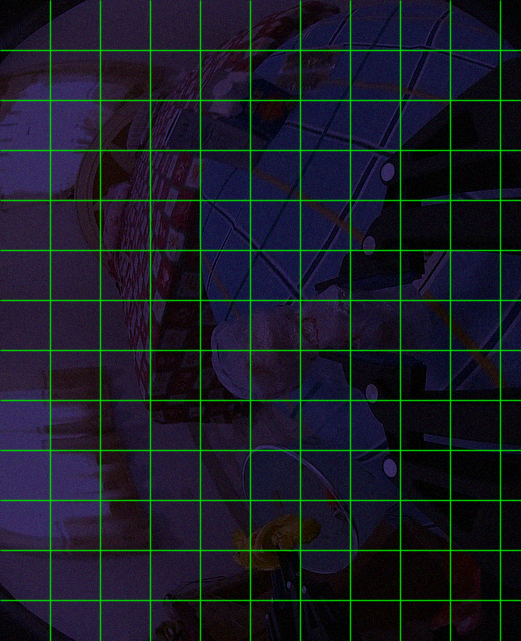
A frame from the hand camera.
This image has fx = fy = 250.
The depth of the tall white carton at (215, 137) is 24.4 cm.
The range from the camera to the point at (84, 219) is 177.8 cm.
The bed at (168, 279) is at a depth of 61.6 cm.
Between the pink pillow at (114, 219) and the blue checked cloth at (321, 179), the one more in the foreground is the blue checked cloth.
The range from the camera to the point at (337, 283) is 9.7 cm.
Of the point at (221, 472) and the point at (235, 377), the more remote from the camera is the point at (221, 472).
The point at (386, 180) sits 6.1 cm from the camera.
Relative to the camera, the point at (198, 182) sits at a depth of 48.8 cm.
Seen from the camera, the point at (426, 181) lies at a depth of 4.9 cm.
